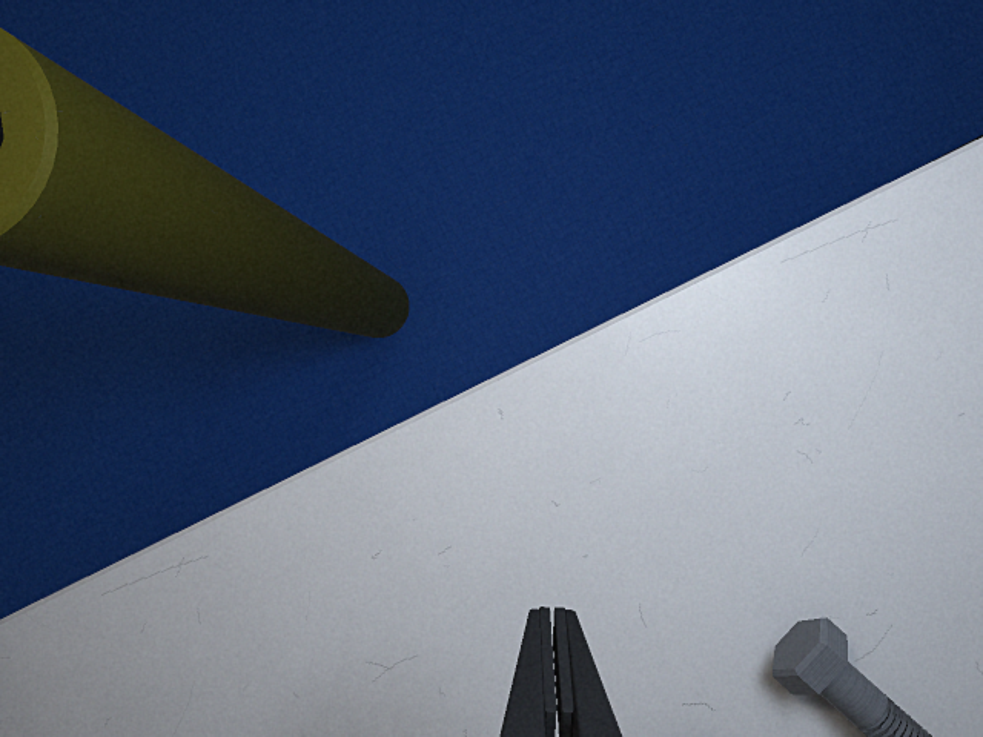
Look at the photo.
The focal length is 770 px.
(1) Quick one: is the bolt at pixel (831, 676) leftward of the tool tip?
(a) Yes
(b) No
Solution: b
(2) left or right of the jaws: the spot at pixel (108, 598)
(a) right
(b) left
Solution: b
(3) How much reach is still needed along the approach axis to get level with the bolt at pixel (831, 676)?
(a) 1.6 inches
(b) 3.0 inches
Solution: b
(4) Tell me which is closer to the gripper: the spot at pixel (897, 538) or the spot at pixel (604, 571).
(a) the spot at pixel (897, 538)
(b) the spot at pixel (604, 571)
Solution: b
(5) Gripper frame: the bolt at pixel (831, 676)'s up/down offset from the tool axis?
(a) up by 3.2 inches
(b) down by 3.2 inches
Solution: b
